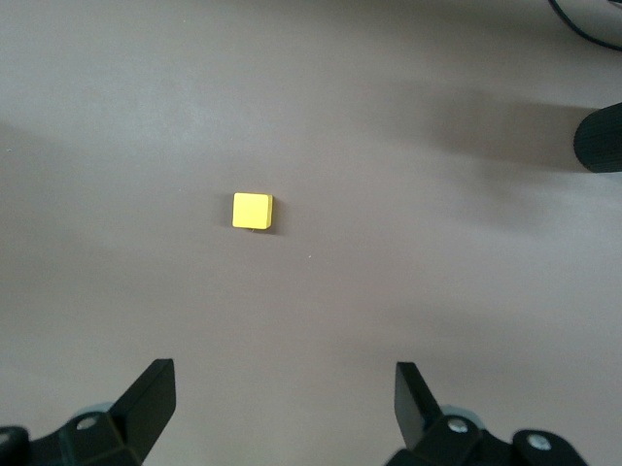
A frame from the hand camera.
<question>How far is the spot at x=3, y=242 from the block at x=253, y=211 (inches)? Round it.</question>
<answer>17 inches.</answer>
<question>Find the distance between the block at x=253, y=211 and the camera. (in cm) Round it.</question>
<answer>54 centimetres.</answer>
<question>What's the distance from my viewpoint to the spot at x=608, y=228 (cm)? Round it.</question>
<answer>58 centimetres.</answer>
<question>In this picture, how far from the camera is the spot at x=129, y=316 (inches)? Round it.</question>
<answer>24 inches.</answer>
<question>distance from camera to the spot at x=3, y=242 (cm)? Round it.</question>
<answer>61 centimetres.</answer>
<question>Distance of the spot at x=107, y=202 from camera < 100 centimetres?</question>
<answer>Yep.</answer>
